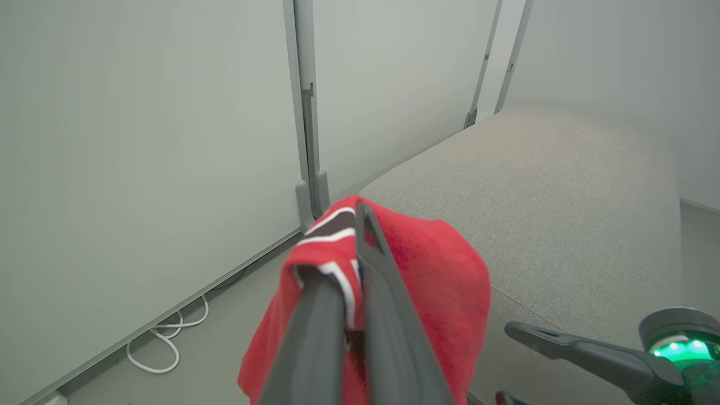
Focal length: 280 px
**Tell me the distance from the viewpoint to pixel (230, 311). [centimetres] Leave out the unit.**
71.4

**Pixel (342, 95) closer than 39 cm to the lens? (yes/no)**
No.

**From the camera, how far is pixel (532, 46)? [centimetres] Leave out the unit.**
116.8

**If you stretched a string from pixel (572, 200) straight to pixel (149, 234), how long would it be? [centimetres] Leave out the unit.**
82.0

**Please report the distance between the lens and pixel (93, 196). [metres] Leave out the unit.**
0.439

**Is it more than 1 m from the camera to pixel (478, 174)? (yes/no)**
No.

